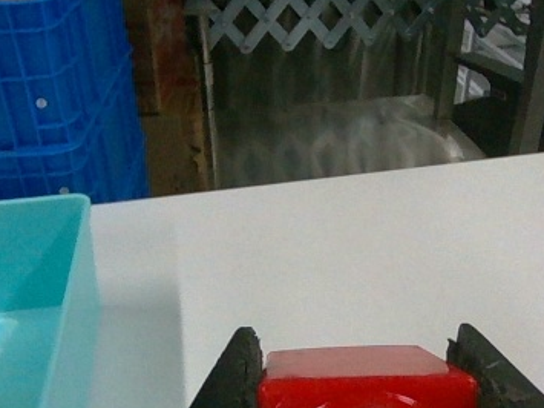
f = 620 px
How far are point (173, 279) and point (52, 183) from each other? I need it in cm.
24.1 cm
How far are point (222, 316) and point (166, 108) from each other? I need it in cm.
70.1 cm
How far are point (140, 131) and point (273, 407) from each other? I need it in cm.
101.2 cm
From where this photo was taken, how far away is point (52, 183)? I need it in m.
0.707 m
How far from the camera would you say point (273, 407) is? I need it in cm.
8.0 cm
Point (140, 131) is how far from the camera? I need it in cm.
105.5 cm
